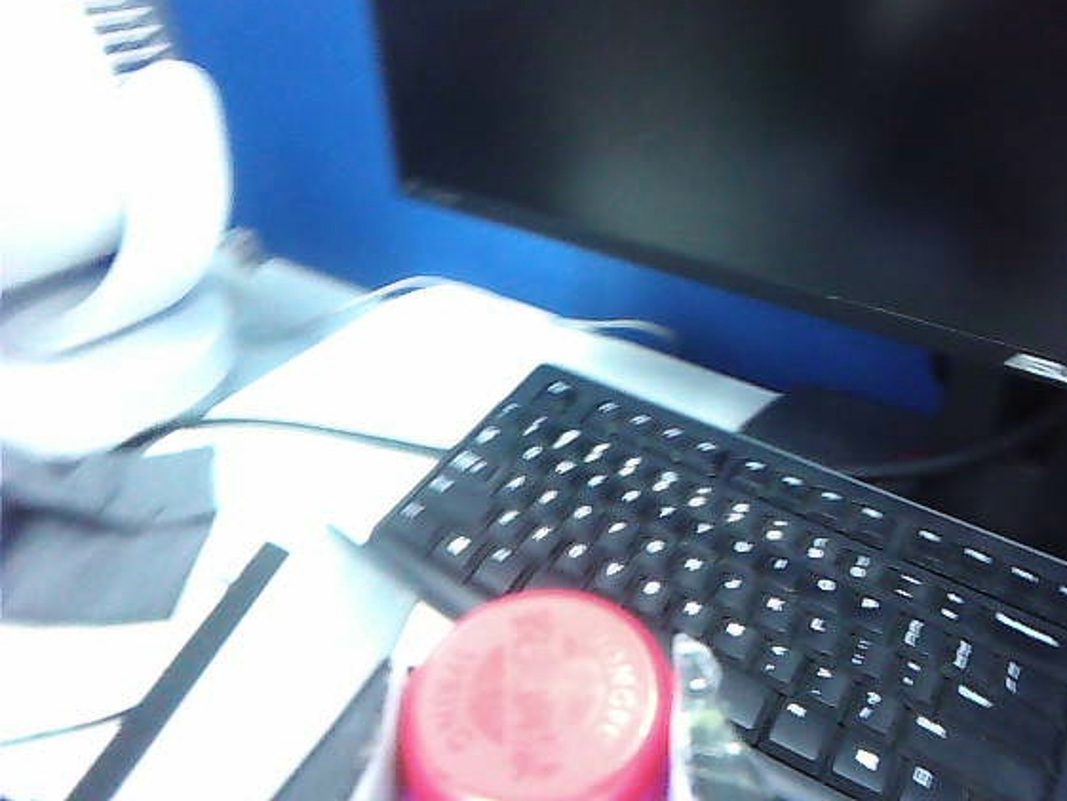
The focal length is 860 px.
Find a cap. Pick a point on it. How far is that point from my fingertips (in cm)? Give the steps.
Where the fingertips would meet: pixel (539, 678), depth ≈ 9.6 cm
Cap: pixel (535, 695), depth ≈ 8.6 cm
Ahead = object depth - fingertip depth = 8.6 - 9.6 = -1.0 cm
Right of the fingertips ≈ 0.1 cm
Down from the fingertips ≈ -0.2 cm
Straight-line distance = √(ahead² + right² + down²) = √((-1.0)² + 0.1² + (-0.2)²) = 1.0 cm
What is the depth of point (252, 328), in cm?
60.8
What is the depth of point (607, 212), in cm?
36.8
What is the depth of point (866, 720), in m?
0.307
